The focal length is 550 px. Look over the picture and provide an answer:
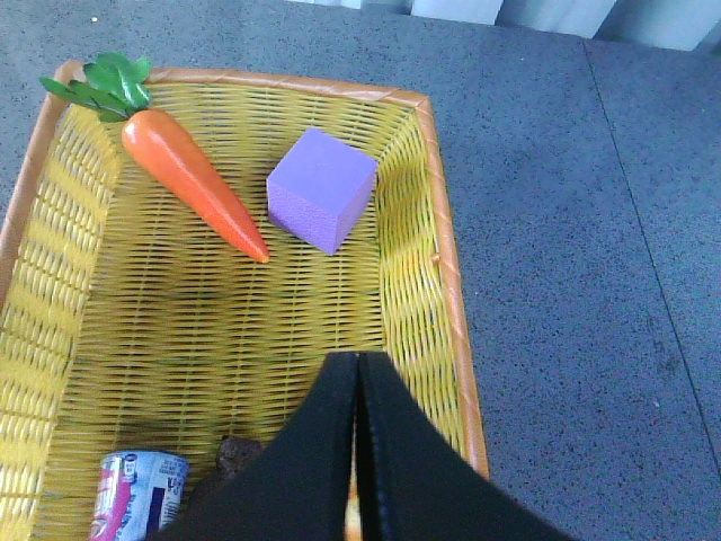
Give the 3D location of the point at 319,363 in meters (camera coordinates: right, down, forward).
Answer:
(-0.027, 0.075, 0.395)

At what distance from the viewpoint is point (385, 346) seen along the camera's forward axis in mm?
408

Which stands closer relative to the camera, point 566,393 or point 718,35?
point 566,393

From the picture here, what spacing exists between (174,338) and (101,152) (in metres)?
0.15

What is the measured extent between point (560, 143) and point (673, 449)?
287 millimetres

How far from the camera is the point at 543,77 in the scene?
23.13 inches

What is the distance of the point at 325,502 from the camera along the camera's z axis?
63 millimetres

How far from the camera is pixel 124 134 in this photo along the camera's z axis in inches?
15.58

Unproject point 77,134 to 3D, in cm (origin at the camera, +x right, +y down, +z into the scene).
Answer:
(-19.9, -8.7, 39.8)

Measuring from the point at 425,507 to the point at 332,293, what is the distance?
36.2cm

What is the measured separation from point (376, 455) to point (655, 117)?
621mm

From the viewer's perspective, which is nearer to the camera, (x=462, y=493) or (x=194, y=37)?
(x=462, y=493)

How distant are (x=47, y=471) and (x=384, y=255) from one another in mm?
267

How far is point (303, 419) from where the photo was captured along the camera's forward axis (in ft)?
0.28

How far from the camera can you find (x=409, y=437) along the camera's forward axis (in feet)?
0.26

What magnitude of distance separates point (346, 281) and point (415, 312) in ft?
0.21

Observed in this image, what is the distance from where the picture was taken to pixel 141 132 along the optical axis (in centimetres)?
39.1

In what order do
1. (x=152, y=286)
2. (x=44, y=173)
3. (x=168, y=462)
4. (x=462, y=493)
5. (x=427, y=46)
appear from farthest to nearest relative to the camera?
(x=427, y=46)
(x=152, y=286)
(x=44, y=173)
(x=168, y=462)
(x=462, y=493)

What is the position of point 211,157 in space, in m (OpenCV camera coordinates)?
(-0.117, -0.081, 0.449)

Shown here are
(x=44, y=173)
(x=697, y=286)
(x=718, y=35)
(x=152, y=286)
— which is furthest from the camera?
(x=718, y=35)

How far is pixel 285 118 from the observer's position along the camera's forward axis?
17.60 inches

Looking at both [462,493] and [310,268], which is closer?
[462,493]

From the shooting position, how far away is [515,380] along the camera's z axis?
16.59 inches
